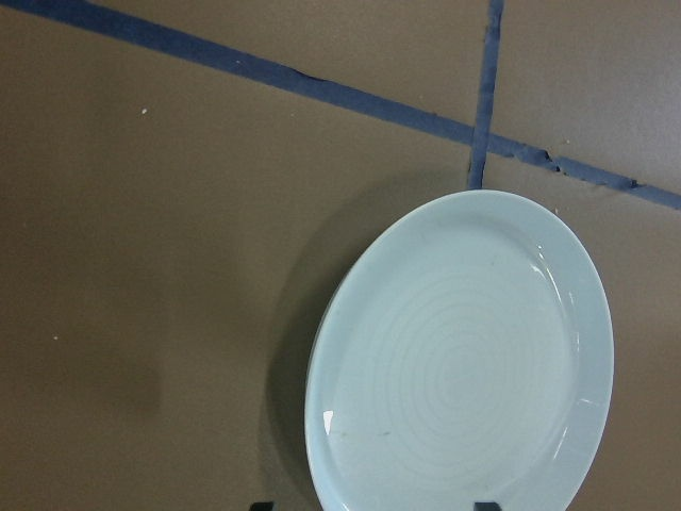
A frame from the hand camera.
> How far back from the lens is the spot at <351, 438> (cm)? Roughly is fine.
roughly 22 cm
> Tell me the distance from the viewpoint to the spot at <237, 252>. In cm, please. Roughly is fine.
roughly 20 cm
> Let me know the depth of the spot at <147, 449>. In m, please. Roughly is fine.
roughly 0.19 m
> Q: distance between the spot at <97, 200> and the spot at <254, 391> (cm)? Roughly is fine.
roughly 10 cm
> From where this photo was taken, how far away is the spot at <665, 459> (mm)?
roughly 338 mm
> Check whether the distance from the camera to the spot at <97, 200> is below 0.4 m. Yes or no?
yes
